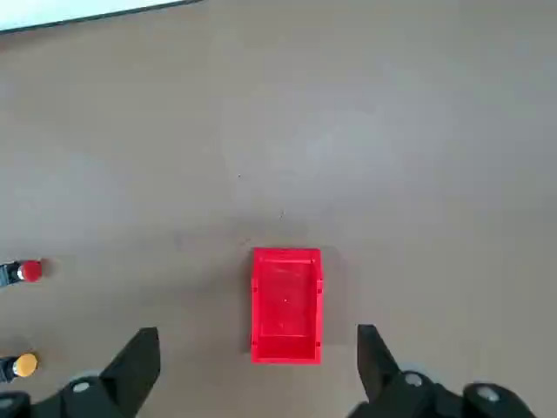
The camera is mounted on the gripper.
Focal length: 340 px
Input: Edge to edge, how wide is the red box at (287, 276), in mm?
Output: 111 mm
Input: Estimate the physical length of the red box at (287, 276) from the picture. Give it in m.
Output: 0.179 m
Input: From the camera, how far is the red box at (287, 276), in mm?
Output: 583 mm
